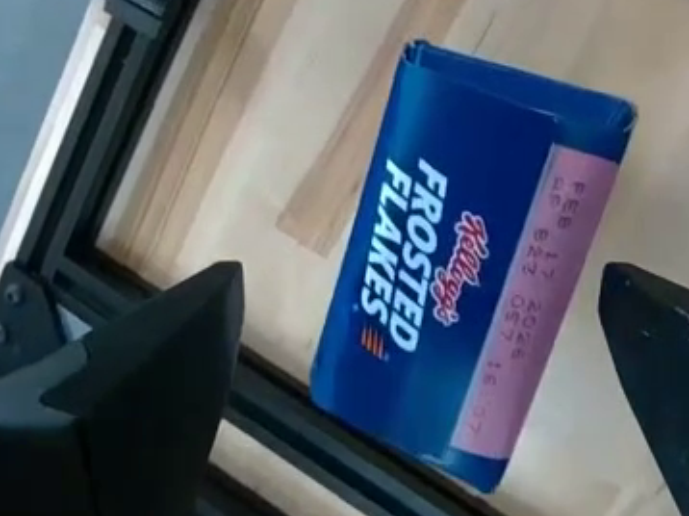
Please, the length of the blue box? Give it in cm. Tell me briefly. Looks like 6.7 centimetres.
The blue box less wide than 1.9 centimetres? (Y/N) N.
what is distance of the blue box to the camera
Give it in cm. Tell me briefly. I'd estimate 10.0 centimetres.
